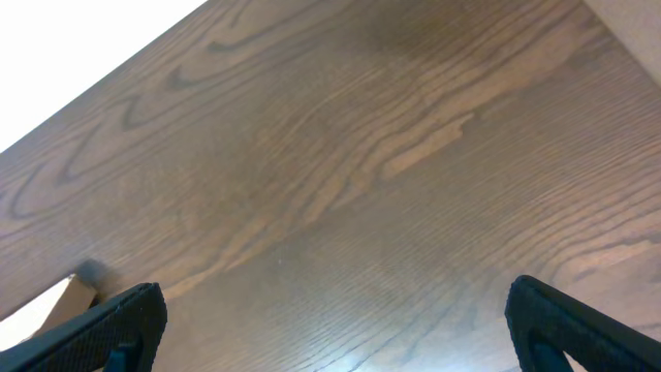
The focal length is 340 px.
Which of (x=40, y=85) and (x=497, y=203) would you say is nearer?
(x=497, y=203)

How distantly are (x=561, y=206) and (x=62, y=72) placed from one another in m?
0.639

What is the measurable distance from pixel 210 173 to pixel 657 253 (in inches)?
19.08

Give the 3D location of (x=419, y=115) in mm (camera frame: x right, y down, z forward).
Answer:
(105, -78, 379)

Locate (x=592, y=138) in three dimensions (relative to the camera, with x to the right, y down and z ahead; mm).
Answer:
(266, -45, 333)

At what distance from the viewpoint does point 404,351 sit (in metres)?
0.354

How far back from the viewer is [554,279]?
32.7 centimetres

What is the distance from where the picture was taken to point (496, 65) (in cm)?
36.4

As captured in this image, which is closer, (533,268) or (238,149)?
(533,268)

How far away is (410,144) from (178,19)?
376 millimetres

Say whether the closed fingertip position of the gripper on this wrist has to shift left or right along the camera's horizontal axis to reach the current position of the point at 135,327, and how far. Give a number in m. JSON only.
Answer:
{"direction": "left", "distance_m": 0.041}

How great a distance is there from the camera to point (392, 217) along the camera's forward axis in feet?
1.225

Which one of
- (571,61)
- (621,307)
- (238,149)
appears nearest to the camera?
(621,307)

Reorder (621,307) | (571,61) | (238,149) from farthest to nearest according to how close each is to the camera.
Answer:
1. (238,149)
2. (571,61)
3. (621,307)

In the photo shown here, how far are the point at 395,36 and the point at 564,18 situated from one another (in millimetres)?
177

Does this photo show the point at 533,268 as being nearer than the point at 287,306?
Yes

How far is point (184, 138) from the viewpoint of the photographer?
1.494 feet

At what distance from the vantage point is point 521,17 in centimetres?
36.3

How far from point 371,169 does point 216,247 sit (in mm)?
218

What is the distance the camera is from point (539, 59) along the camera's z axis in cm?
35.4

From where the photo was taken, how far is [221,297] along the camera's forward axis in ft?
1.361

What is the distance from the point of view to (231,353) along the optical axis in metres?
0.403

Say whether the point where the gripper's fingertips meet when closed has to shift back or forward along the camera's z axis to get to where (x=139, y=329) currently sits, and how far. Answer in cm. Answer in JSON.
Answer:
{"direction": "back", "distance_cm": 2.2}

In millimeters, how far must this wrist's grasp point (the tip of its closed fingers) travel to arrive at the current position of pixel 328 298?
302

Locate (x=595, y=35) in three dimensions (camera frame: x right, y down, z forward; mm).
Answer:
(277, -154, 343)

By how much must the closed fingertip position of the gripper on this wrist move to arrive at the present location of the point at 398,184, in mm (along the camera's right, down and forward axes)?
(79, -35, 281)

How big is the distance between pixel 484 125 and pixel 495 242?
12.4 centimetres
